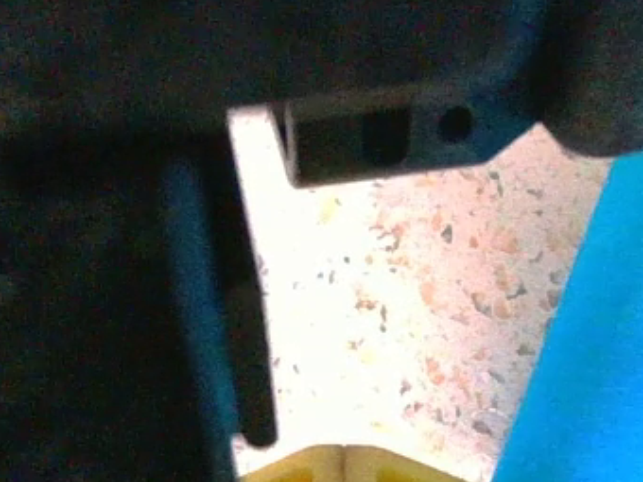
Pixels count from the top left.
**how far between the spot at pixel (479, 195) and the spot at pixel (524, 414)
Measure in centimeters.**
Just about 3.2 cm.

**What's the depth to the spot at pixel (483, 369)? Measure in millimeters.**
It's 109 mm away.

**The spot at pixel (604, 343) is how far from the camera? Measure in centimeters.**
Around 9.8 cm.

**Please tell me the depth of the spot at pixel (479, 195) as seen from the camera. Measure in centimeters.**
I'd say 10.9 cm.

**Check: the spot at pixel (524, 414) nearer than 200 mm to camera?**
yes

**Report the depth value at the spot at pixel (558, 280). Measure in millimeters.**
Close to 101 mm.

